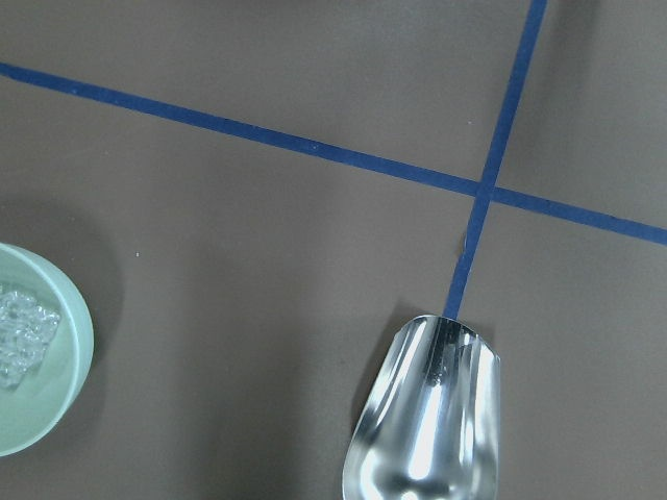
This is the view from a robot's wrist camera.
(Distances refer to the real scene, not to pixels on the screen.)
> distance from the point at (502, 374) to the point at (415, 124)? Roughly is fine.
182 millimeters
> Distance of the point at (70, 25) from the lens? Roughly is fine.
329 millimeters
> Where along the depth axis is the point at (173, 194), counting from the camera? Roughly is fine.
335 millimeters
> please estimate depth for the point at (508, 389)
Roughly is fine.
335 millimeters
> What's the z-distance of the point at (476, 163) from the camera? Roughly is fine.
324 millimeters
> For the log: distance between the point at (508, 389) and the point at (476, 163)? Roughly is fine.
158 millimeters
